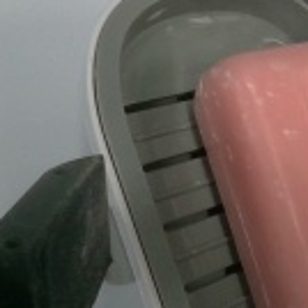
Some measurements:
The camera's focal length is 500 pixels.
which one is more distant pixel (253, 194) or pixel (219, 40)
pixel (219, 40)
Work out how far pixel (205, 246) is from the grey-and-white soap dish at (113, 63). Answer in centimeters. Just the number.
5.1
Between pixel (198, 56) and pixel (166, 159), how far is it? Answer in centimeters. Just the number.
3.1
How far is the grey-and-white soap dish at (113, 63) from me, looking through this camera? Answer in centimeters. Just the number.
12.5
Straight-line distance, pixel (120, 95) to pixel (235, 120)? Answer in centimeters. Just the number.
2.8
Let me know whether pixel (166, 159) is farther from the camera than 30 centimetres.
No.
